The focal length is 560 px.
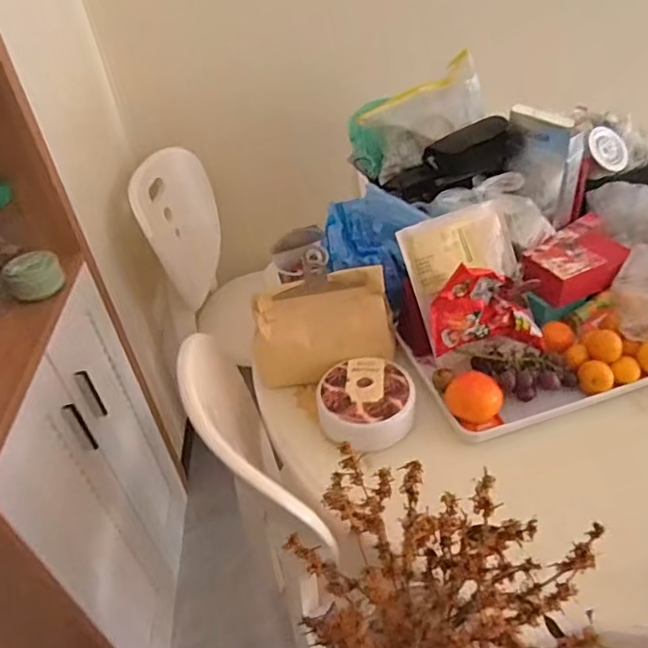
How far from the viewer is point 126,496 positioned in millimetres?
1126

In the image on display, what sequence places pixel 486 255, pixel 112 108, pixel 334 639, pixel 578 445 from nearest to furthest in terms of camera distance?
pixel 334 639 → pixel 578 445 → pixel 486 255 → pixel 112 108

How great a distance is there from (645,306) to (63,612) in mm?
1026

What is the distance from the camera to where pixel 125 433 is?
115.6 cm

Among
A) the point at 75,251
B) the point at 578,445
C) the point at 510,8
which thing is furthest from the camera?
the point at 510,8

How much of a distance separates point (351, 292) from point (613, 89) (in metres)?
1.237

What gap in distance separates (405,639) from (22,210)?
37.00 inches

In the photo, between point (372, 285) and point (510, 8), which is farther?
point (510, 8)

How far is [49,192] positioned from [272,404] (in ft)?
1.860

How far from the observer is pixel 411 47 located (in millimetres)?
2083

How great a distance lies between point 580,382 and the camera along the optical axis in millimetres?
806

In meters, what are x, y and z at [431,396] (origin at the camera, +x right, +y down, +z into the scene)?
(0.159, 0.108, 0.822)

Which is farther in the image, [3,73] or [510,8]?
[510,8]

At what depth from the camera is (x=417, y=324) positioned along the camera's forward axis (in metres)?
0.869

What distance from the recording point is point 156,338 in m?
1.413

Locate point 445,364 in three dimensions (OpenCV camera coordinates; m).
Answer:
(0.188, 0.063, 0.859)

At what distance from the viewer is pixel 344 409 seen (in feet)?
2.511

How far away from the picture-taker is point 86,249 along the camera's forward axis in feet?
3.527

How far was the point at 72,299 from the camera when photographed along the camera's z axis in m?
0.986

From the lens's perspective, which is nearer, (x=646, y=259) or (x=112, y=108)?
(x=646, y=259)

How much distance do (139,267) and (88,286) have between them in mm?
325

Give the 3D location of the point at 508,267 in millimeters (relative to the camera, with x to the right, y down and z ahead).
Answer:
(287, -87, 871)

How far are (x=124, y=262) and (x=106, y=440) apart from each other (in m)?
0.452
